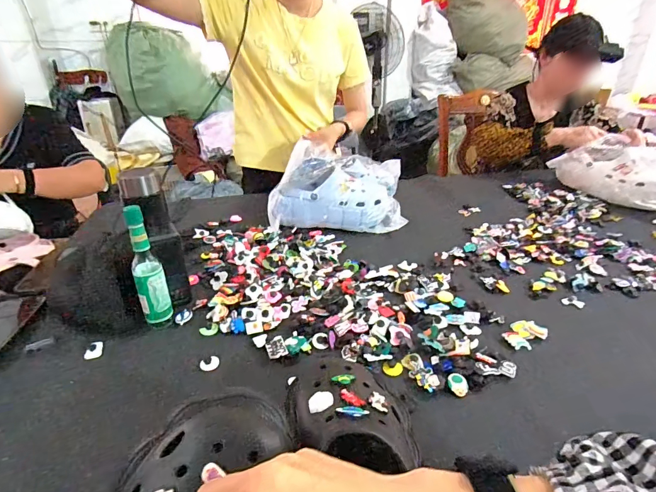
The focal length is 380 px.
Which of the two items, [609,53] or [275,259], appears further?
[609,53]

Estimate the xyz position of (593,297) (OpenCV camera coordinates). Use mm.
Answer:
(437, 84, 630)

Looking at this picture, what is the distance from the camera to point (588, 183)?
1.05 metres

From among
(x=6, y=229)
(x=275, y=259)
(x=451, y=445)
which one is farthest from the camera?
(x=6, y=229)

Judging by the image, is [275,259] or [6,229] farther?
[6,229]

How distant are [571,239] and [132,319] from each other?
0.84m

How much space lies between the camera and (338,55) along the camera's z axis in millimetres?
1030

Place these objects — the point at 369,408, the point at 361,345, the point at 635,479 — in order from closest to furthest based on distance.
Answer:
the point at 635,479 < the point at 369,408 < the point at 361,345

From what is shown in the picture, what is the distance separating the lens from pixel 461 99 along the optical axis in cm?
170.5

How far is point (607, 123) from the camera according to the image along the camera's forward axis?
132.5 centimetres

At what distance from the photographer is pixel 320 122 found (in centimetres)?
108.4

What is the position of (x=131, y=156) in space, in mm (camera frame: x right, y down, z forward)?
(-1268, -580, 2479)

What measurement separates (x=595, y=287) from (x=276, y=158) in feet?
2.62

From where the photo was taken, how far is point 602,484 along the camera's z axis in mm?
196

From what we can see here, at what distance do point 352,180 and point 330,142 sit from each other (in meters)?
0.16

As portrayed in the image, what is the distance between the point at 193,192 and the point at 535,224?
84.54 inches

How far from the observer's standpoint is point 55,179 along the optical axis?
101.0cm

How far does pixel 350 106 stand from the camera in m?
1.12

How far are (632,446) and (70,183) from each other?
1.24m

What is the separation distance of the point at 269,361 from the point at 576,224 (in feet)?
2.53

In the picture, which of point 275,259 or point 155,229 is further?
point 275,259

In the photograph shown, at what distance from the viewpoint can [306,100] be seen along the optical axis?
1037 millimetres

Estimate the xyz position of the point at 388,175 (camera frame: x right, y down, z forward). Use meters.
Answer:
(0.154, -0.179, 0.970)
